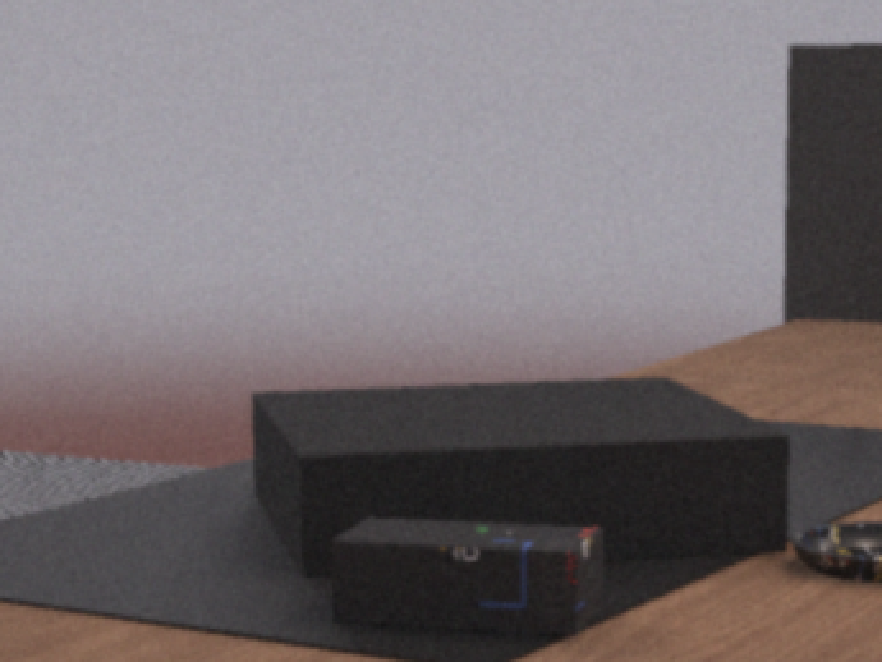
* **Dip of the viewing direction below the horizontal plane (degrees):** 7
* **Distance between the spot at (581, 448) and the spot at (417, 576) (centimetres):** 13.8
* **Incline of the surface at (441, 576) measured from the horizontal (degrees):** 90
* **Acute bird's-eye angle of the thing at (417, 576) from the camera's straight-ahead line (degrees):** 74
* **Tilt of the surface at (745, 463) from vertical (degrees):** 0
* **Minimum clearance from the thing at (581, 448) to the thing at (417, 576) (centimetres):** 4.3
